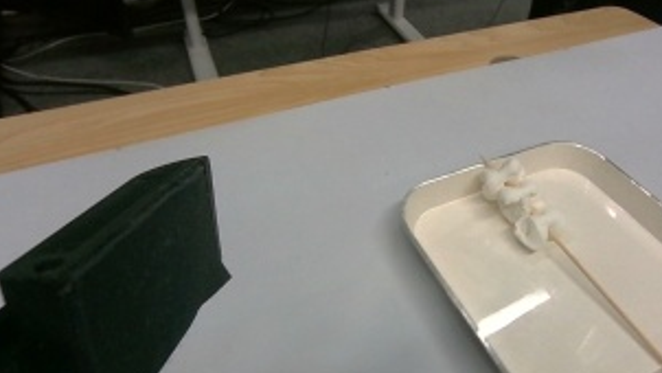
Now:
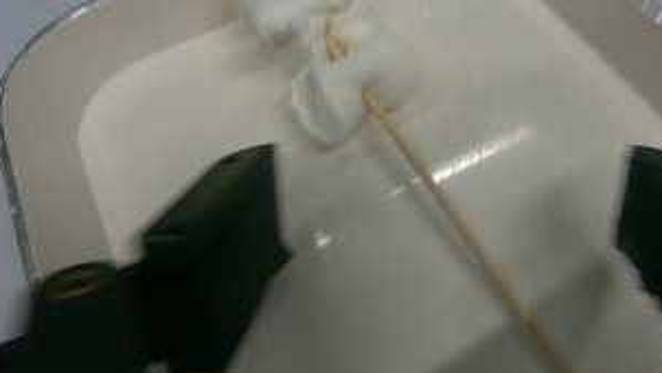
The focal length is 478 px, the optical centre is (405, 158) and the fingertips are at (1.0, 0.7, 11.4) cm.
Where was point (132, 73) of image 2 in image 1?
[430, 212]
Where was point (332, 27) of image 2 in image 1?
[531, 202]
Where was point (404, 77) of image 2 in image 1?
[563, 225]
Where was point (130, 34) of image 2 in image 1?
[434, 195]
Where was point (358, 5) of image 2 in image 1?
[539, 194]
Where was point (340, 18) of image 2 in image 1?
[533, 199]
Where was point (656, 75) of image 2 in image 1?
out of view
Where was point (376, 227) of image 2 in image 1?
[558, 286]
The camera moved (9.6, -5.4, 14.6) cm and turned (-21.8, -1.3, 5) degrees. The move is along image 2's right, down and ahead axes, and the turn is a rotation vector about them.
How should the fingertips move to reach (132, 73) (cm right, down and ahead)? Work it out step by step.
In image 1: (430, 212)
Lens distortion: small
With the camera's turn undone = (430, 212) rotated by (21.8, 1.3, -5) degrees = (439, 24)
Shift in x = 439 - 132 = 307 px
Pixels from centre = 439 - 405 = 34 px
Depth = (focal length * move right - pixels from centre * move ahead) / shift = (478 * 9.6 - 34 * 14.6) / 307 = (4588.8 - 496.4) / 307 = 4092.4 / 307 = 13.3 cm
Right of the camera = (x - centre x) * depth / focal length = (132 - 405) * 13.3 / 478 = -7.6 cm
Down from the camera = (y - centre y) * depth / focal length = (73 - 158) * 13.3 / 478 = -2.4 cm
From the fingertips = (right, down, depth) - fingertips = (-7.6, -2.4, 13.3) - (1.0, 0.7, 11.4) = (-8.6, -3.1, 1.9) cm
If I closed now, would that point be between the fingertips? no
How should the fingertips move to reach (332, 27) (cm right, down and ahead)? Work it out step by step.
In image 1: (531, 202)
Lens distortion: small
With the camera's turn undone = (531, 202) rotated by (21.8, 1.3, -5) degrees = (544, 3)
Shift in x = 544 - 332 = 212 px
Pixels from centre = 544 - 405 = 139 px
Depth = (focal length * move right - pixels from centre * move ahead) / shift = (478 * 9.6 - 139 * 14.6) / 212 = (4588.8 - 2029.4) / 212 = 2559.4 / 212 = 12.1 cm
Right of the camera = (x - centre x) * depth / focal length = (332 - 405) * 12.1 / 478 = -1.8 cm
Down from the camera = (y - centre y) * depth / focal length = (27 - 158) * 12.1 / 478 = -3.3 cm
From the fingertips = (right, down, depth) - fingertips = (-1.8, -3.3, 12.1) - (1.0, 0.7, 11.4) = (-2.8, -4.0, 0.7) cm
If I closed now, would that point be between the fingertips? no
